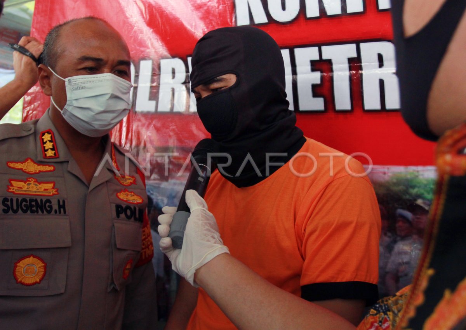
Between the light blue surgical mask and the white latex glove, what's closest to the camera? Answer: The white latex glove.
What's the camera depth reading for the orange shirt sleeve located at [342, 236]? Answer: About 73.2 cm.
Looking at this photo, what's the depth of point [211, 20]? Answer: About 118.8 cm.
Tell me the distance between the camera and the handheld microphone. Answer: About 82.1 cm.
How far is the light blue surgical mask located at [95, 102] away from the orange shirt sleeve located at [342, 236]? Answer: About 59.5 cm.
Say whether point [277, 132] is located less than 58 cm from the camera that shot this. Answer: No.
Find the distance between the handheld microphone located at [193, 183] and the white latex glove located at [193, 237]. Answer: About 12.0 cm.
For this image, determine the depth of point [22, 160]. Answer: About 98.2 cm.
